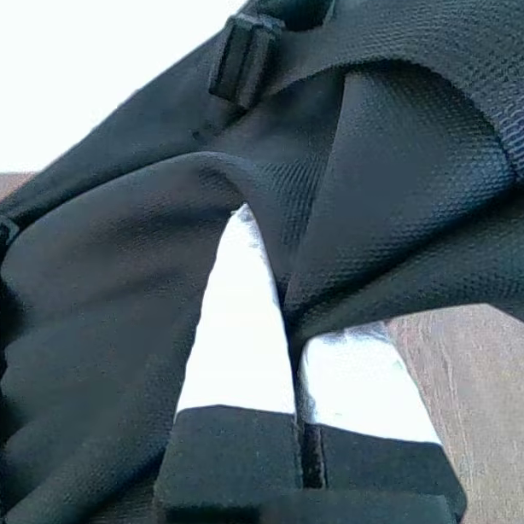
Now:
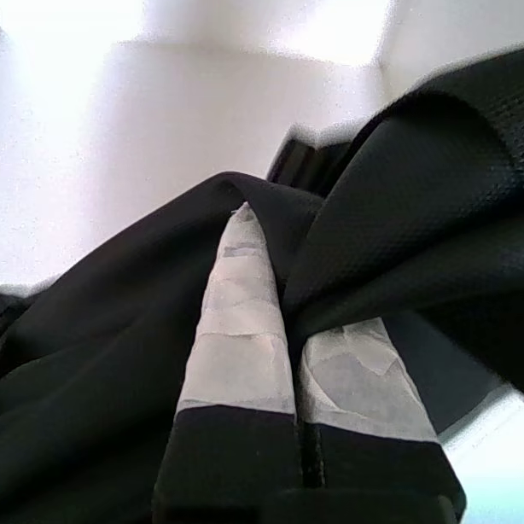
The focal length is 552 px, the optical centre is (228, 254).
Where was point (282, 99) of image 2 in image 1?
out of view
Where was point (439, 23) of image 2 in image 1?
out of view
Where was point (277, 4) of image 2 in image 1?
out of view
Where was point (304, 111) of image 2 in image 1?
out of view
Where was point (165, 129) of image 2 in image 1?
out of view
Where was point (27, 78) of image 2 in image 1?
out of view
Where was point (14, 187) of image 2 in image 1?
out of view
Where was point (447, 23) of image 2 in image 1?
out of view
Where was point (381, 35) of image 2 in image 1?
out of view
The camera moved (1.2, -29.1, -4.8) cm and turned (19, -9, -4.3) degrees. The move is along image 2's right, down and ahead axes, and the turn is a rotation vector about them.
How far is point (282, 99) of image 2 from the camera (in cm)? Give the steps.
Match in image 1: out of view, so can't triangulate
Estimated depth ≈ 82.1 cm
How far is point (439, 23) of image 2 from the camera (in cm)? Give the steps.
Match in image 1: out of view, so can't triangulate
Estimated depth ≈ 58.8 cm
